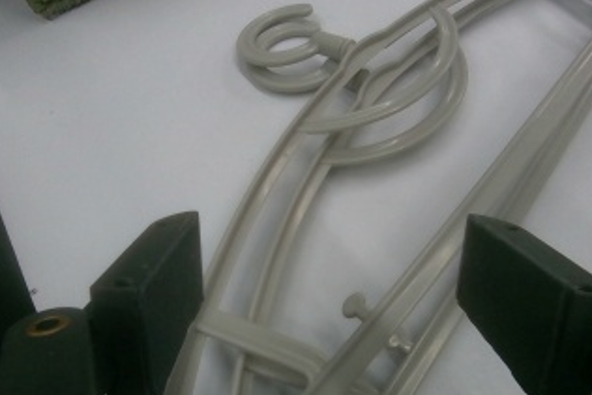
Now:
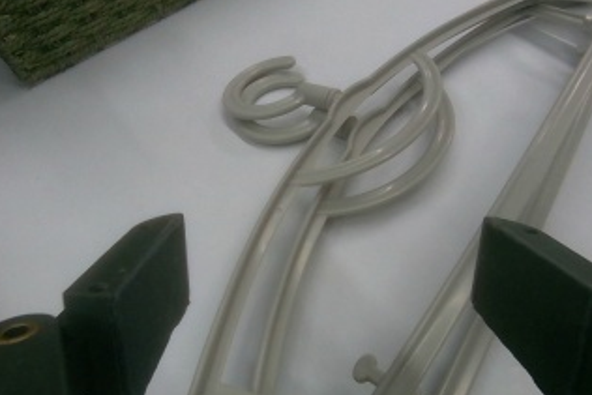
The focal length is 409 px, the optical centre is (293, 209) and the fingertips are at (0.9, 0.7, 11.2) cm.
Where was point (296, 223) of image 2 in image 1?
[300, 170]
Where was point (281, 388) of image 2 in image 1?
[275, 318]
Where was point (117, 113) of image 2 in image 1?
[131, 53]
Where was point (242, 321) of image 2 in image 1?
[242, 257]
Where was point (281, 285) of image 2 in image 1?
[281, 227]
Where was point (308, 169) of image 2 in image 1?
[316, 118]
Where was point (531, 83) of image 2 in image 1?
[550, 45]
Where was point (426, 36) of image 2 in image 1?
out of view
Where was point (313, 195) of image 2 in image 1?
[320, 143]
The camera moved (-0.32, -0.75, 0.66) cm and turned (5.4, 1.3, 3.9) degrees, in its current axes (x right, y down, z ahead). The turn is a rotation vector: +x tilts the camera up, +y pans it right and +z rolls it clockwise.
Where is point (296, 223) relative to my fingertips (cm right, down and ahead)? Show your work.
In image 1: (300, 170)
Lens distortion: small
Corrected for the turn = (300, 170) rotated by (-5.4, -1.3, -3.9) degrees = (289, 209)
Shift in y = 209 - 223 = -14 px
Pixels from centre = 209 - 209 = 0 px
Depth = (focal length * move down - pixels from centre * move ahead) / shift = (409 * (-0.75) - 0 * 0.66) / (-14) = (-306.75 - 0) / (-14) = -306.75 / (-14) = 21.9 cm
Right of the camera = (x - centre x) * depth / focal length = (296 - 293) * 21.9 / 409 = 0.2 cm
Down from the camera = (y - centre y) * depth / focal length = (223 - 209) * 21.9 / 409 = 0.7 cm
From the fingertips = (right, down, depth) - fingertips = (0.2, 0.7, 21.9) - (0.9, 0.7, 11.2) = (-0.7, 0.0, 10.7) cm
Between the fingers? no
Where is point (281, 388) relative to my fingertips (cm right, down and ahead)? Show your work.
In image 1: (275, 318)
Lens distortion: small
Corrected for the turn = (275, 318) rotated by (-5.4, -1.3, -3.9) degrees = (274, 362)
Shift in y = 362 - 388 = -26 px
Pixels from centre = 362 - 209 = 153 px
Depth = (focal length * move down - pixels from centre * move ahead) / shift = (409 * (-0.75) - 153 * 0.66) / (-26) = (-306.75 - 100.98) / (-26) = -407.73 / (-26) = 15.7 cm
Right of the camera = (x - centre x) * depth / focal length = (281 - 293) * 15.7 / 409 = -0.5 cm
Down from the camera = (y - centre y) * depth / focal length = (388 - 209) * 15.7 / 409 = 6.9 cm
From the fingertips = (right, down, depth) - fingertips = (-0.5, 6.9, 15.7) - (0.9, 0.7, 11.2) = (-1.4, 6.2, 4.5) cm
Between the fingers? no
